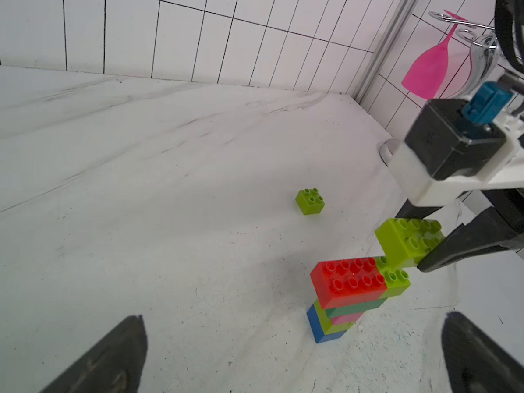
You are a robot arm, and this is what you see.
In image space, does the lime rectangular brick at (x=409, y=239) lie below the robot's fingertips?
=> No.
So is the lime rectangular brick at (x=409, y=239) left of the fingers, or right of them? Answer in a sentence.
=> I'm going with right.
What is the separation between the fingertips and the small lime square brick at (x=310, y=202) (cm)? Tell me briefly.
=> Close to 33.7 cm.
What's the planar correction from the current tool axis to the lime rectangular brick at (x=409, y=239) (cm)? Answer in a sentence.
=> To line the gripper up with the lime rectangular brick at (x=409, y=239) in its own frame, it should move 9.4 cm to the right and 6.6 cm down.
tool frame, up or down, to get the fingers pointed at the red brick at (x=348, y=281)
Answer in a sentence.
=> To aim directly at the red brick at (x=348, y=281), the end effector must shift, in its own frame, down.
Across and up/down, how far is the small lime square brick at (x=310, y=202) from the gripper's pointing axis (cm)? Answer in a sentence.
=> You'd move 3.5 cm to the right and 16.0 cm down.
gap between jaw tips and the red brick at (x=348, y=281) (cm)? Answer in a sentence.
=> The gap is 17.8 cm.
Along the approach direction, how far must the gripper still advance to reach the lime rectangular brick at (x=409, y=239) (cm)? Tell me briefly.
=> 11.3 cm.
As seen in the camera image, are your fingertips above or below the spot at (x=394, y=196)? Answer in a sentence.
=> In the camera image, the fingertips are below the spot at (x=394, y=196).
